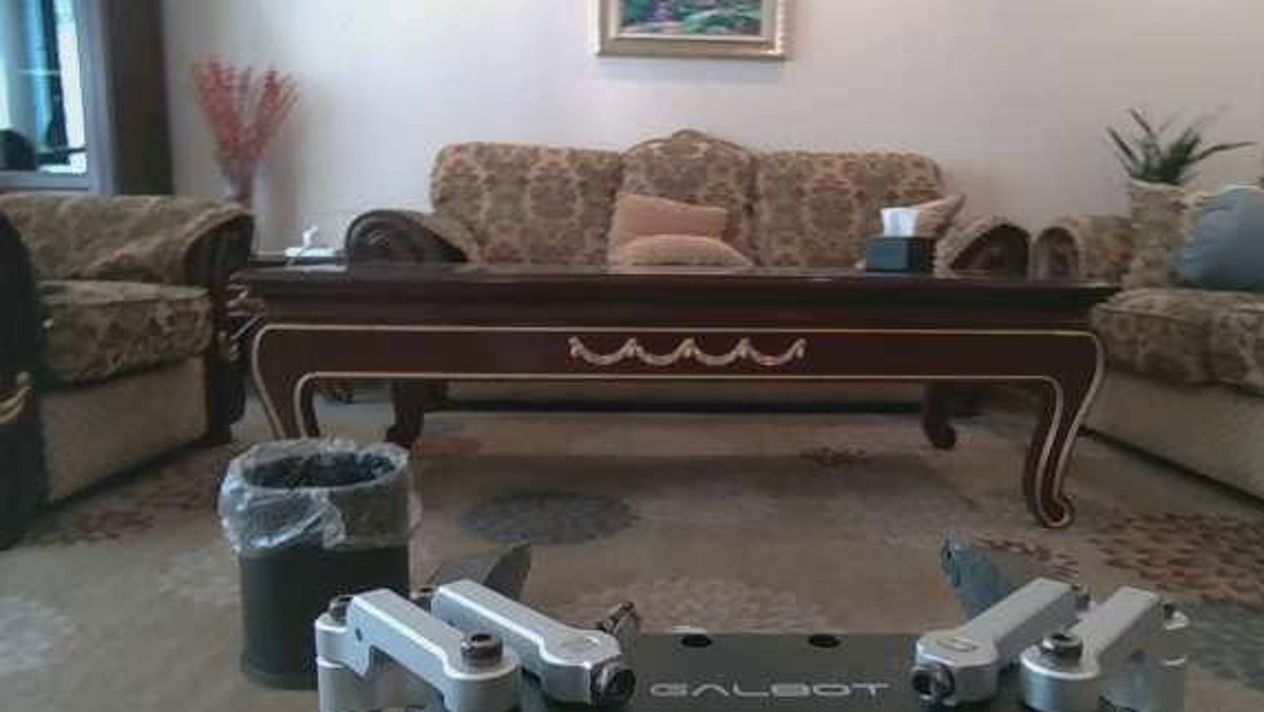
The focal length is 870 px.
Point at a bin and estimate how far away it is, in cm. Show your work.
Position in the image: (321, 553)
Opposite edges: (239, 572), (410, 547)
Size in the image = sqrt((410 - 239)**2 + (572 - 547)**2) = 173 px
True size ~ 20.8 cm
Distance = focal length * true size / size in the image = 870 * 20.8 / 173 = 104.6 cm
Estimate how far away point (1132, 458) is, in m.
2.34
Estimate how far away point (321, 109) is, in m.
3.61
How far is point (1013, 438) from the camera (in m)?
2.58
